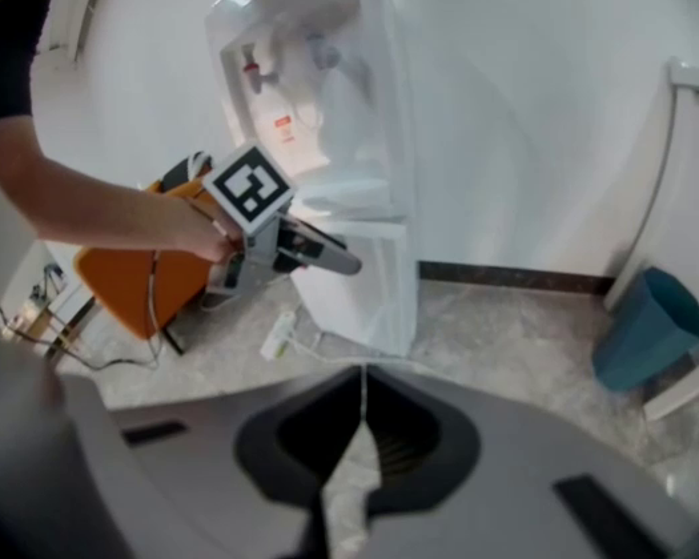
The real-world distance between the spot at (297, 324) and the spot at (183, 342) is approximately 57.9 centimeters.
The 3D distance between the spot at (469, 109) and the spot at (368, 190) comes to 38.0 centimeters.
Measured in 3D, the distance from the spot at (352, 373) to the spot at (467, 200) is 58.2 centimeters.
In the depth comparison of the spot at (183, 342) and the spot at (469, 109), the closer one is the spot at (469, 109).
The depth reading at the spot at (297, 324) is 71.5 centimeters.
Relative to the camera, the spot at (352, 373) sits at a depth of 10.2 centimeters.
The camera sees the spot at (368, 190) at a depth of 28.2 centimeters.
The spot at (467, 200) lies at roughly 49.0 centimeters from the camera.
